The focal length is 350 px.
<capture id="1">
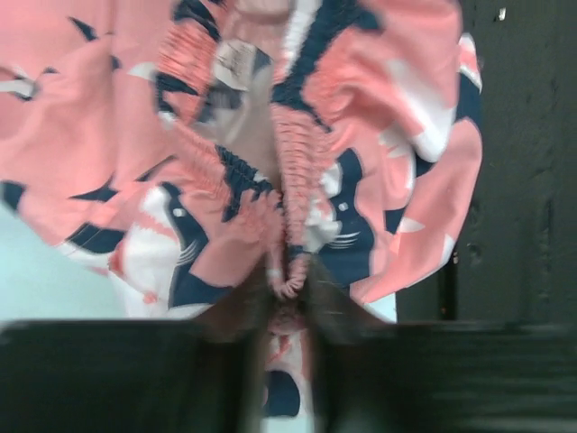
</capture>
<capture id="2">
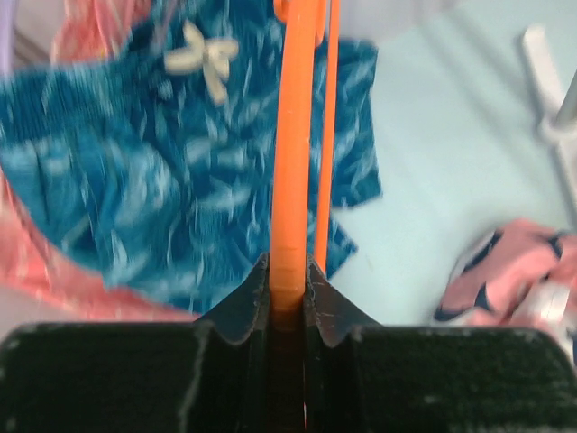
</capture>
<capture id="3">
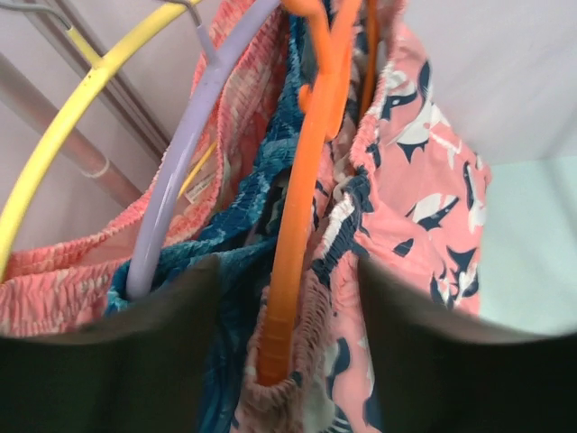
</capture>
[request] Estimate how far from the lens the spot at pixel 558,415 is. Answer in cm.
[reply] Approximately 4.0 cm.
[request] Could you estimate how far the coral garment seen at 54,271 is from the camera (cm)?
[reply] Close to 19.0 cm.
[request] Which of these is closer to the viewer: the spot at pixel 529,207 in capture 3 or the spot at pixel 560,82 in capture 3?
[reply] That's the spot at pixel 560,82 in capture 3.
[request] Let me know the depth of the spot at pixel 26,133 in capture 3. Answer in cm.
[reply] I'd estimate 29.6 cm.
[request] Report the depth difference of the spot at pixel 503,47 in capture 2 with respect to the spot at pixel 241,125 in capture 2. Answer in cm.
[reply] It's 9.3 cm deeper.
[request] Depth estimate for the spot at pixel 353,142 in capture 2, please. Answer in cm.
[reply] Its depth is about 62.6 cm.
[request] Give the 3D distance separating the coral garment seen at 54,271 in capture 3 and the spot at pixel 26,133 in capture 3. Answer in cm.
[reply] My estimate is 17.6 cm.
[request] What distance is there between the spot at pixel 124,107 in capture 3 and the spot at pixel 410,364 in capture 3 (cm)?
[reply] It comes to 45.9 cm.
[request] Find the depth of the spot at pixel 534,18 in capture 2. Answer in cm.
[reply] Roughly 59.1 cm from the viewpoint.
